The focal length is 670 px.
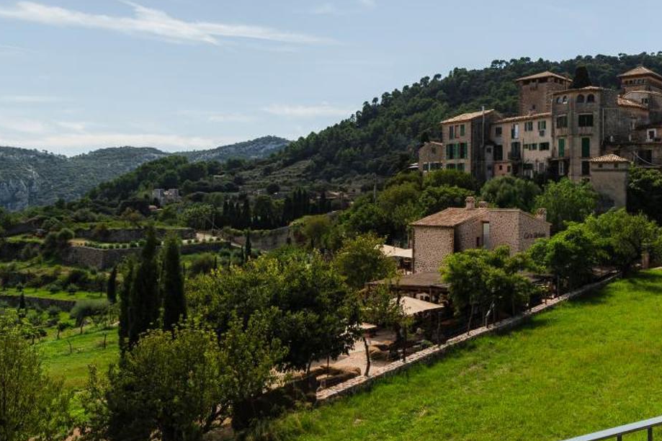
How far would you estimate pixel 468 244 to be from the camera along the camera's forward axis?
32169 millimetres

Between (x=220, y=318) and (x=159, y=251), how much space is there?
24.3 feet

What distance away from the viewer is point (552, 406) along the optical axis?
13.4 meters

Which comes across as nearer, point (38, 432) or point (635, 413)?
point (635, 413)

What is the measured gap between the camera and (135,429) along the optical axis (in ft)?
50.5

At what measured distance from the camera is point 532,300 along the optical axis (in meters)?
25.1

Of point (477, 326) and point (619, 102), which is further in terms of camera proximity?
point (619, 102)

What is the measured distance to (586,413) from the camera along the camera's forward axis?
1246cm

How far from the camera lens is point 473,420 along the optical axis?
537 inches

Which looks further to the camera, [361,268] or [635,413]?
[361,268]

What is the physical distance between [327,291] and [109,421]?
640 centimetres

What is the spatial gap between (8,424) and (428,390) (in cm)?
872

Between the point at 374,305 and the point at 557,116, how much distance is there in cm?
3605

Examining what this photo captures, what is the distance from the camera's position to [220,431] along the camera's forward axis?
16.5 metres

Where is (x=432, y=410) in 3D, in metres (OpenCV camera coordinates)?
(2.37, 4.25, 15.25)

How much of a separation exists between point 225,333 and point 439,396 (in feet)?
19.3

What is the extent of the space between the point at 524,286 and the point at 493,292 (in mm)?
1456

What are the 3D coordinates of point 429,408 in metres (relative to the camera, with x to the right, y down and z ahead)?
(2.34, 4.26, 15.50)

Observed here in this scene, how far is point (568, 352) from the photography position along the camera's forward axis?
1792 centimetres

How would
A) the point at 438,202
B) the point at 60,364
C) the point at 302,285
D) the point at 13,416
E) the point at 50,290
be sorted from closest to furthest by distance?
the point at 13,416 < the point at 302,285 < the point at 60,364 < the point at 438,202 < the point at 50,290

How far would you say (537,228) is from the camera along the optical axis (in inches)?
1267

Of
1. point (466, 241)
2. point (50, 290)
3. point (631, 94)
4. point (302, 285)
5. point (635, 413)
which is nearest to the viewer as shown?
point (635, 413)

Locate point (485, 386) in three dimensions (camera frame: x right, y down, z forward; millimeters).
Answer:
(3841, 4052, 16265)
